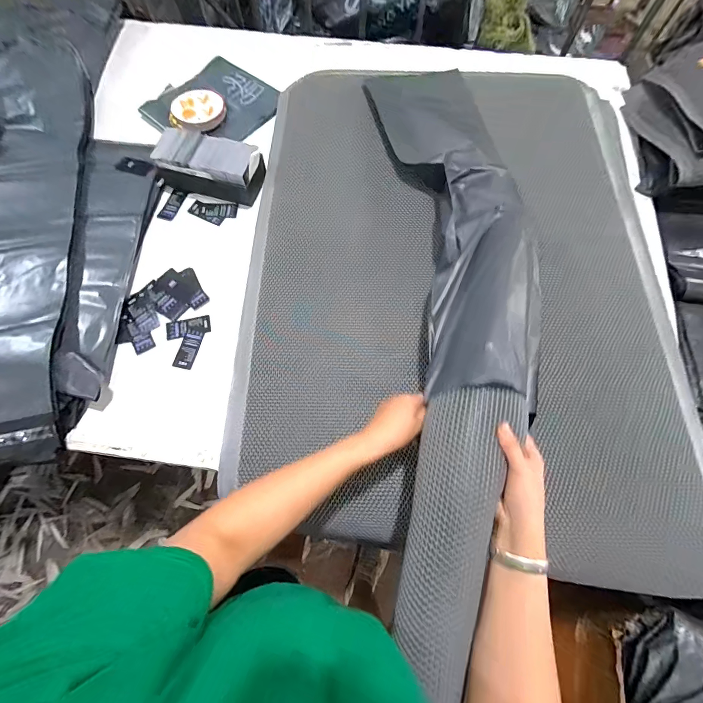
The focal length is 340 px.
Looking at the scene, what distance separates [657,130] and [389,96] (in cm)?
61.7

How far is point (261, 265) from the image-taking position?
674 millimetres

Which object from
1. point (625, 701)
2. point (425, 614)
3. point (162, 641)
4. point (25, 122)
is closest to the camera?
point (162, 641)

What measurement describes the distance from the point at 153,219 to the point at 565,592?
125.0cm

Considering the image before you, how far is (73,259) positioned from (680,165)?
1265 mm

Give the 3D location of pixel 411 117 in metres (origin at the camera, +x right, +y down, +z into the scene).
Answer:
(0.134, -0.520, 0.759)

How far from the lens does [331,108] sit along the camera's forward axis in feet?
2.58

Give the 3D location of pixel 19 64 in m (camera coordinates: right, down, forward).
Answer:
(-0.835, -0.722, 0.859)

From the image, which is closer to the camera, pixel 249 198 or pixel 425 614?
pixel 425 614

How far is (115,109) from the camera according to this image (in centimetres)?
89.7

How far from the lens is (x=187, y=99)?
0.87m

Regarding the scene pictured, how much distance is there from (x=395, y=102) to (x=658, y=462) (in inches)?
35.30

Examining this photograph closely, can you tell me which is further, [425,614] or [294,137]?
[294,137]

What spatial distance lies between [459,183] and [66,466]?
1616mm

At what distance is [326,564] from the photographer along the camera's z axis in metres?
1.20

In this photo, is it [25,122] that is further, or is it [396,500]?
[25,122]

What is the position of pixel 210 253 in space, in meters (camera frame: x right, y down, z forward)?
(-0.310, -0.217, 0.751)

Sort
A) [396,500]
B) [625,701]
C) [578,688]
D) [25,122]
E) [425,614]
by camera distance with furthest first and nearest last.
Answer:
[25,122]
[578,688]
[625,701]
[396,500]
[425,614]

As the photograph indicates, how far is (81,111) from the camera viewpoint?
2.787 ft

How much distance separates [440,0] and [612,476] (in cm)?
148.7

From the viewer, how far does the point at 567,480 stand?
29.58 inches

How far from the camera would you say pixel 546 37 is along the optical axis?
1684 mm

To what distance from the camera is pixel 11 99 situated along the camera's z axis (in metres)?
0.84
